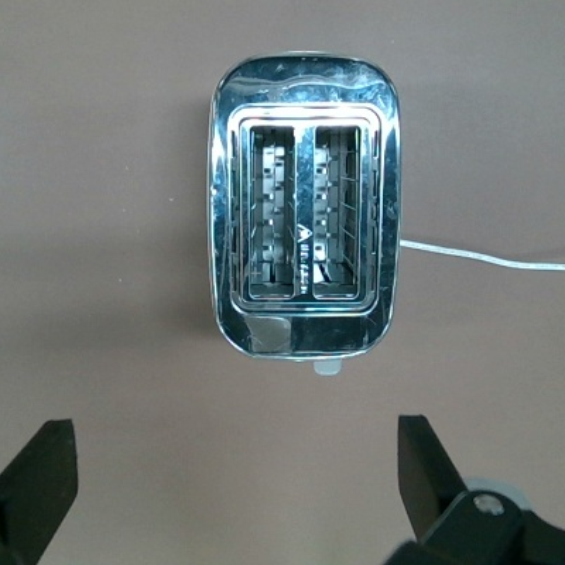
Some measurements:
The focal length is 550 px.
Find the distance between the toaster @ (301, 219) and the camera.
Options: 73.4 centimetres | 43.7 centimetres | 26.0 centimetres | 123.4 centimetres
43.7 centimetres
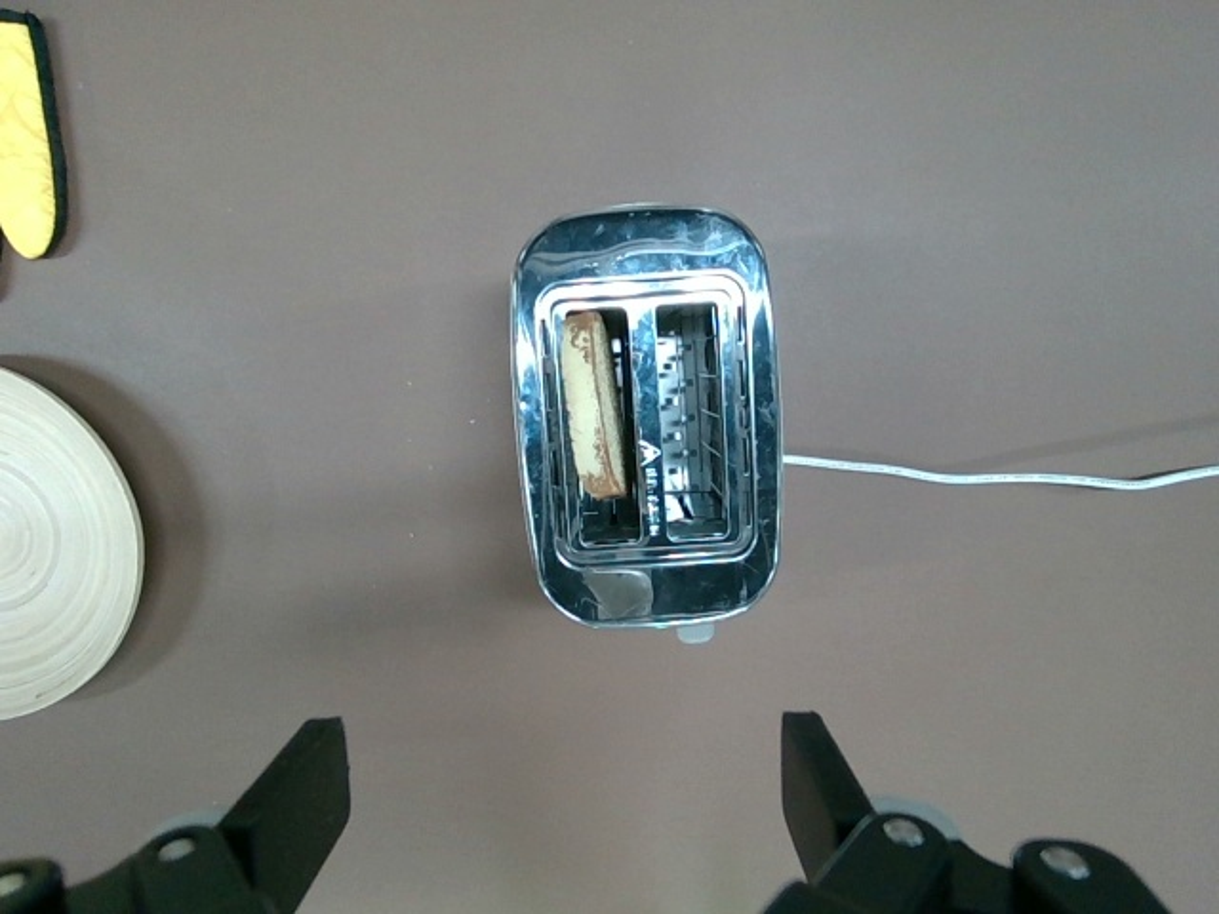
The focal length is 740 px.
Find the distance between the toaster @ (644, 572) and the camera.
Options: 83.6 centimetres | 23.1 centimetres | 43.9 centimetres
43.9 centimetres
